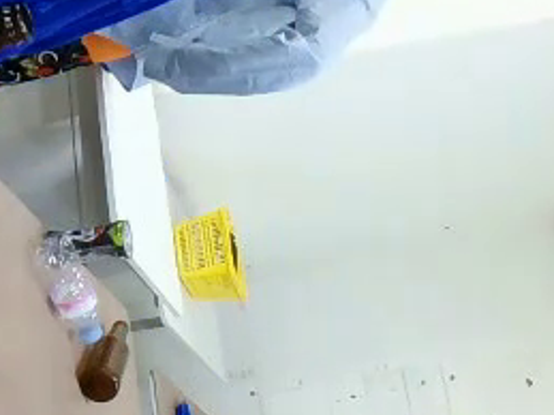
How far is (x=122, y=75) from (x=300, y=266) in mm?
2663

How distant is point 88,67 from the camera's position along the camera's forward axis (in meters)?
1.523

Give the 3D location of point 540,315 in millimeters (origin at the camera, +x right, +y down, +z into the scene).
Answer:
(1343, 524, 3759)

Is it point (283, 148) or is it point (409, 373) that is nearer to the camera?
point (283, 148)

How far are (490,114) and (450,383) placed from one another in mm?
1507

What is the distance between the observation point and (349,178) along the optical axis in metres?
3.252

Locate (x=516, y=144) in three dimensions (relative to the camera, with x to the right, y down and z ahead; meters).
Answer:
(0.993, -0.266, 3.104)

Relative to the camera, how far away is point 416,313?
3.900m

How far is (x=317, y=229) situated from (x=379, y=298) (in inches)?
22.05

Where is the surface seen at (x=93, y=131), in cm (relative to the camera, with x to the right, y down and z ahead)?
(-35.8, -15.2, 148.9)

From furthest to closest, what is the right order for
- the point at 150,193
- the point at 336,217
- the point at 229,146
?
the point at 336,217, the point at 229,146, the point at 150,193

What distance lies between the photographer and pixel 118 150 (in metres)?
1.548

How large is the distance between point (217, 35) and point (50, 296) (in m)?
0.560

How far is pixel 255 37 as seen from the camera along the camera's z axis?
1244 mm

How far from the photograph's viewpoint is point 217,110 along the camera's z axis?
8.891ft

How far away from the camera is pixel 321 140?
2.967 meters

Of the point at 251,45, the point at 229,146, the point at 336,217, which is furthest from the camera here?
the point at 336,217

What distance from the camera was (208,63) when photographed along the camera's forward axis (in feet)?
4.083

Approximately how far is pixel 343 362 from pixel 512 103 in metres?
1.694

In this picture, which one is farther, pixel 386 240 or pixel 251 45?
pixel 386 240

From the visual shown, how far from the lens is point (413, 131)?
295.1 centimetres

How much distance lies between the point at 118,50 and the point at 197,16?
165 mm

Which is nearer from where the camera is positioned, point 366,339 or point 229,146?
point 229,146
